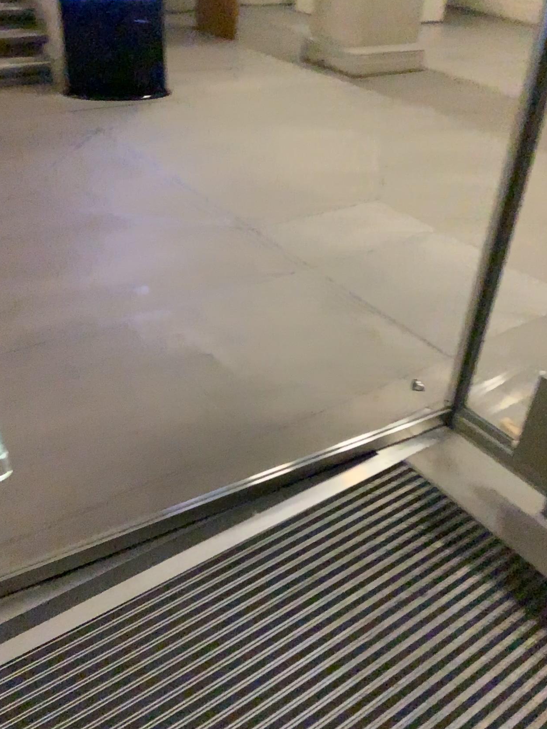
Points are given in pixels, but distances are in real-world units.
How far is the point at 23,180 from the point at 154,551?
2752mm

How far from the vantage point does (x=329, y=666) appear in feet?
4.96

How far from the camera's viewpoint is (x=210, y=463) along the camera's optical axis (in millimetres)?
2034

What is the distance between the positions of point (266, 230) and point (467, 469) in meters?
1.79

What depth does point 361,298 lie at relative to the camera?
292 cm

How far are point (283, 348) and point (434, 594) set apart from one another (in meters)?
1.14

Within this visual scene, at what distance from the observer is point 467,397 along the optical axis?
2.34 meters

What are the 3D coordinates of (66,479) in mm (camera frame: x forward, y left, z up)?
(1940, 575, -320)

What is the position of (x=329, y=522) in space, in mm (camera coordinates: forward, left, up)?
(1858, -149, -423)

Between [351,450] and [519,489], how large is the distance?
19.4 inches

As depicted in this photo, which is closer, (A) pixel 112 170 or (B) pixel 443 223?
(B) pixel 443 223

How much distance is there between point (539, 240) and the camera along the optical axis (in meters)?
3.54

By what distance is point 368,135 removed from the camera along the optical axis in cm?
486

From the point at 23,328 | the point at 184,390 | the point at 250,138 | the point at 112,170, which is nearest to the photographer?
the point at 184,390

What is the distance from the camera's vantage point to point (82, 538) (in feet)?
5.75

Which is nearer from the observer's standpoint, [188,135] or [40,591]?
[40,591]

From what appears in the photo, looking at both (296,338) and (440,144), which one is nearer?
(296,338)

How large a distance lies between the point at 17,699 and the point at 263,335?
153 cm

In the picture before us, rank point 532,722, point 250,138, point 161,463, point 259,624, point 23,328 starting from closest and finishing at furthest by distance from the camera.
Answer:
point 532,722, point 259,624, point 161,463, point 23,328, point 250,138

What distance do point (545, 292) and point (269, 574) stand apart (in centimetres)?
199

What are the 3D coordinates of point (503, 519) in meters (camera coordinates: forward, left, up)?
(1.89, -0.63, -0.42)

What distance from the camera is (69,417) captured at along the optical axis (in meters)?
2.16

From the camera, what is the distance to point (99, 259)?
3.07 meters
